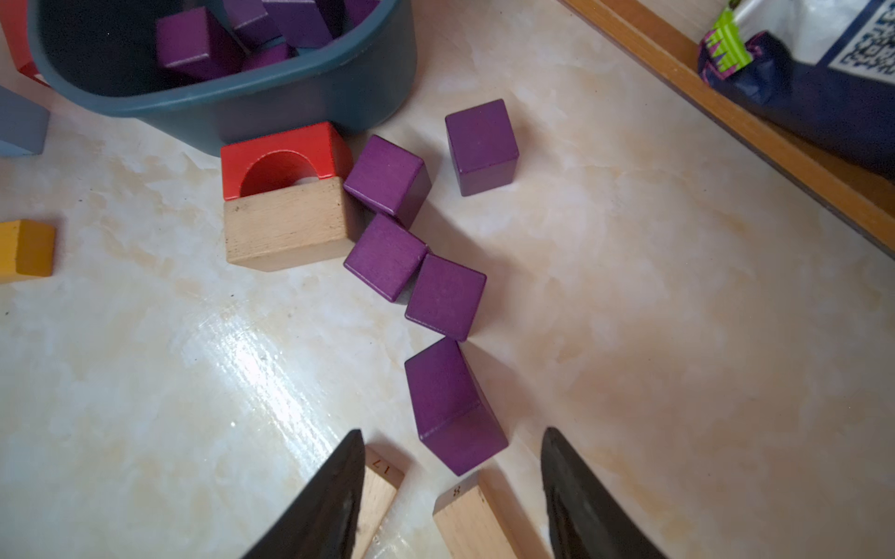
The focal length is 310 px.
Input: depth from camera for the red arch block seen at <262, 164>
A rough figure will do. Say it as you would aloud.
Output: one hundred fifty-six millimetres
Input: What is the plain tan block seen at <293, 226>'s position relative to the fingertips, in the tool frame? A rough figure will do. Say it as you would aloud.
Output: left: seventy-four millimetres, then up: forty millimetres, then forward: seventy-six millimetres
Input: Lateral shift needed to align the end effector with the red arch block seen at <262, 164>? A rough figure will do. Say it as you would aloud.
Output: left: ninety-five millimetres
